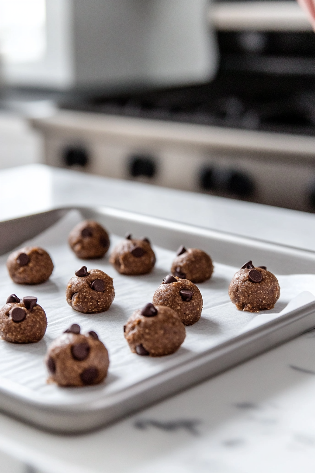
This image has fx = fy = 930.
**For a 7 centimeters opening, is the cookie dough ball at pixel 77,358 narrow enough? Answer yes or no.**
Yes.

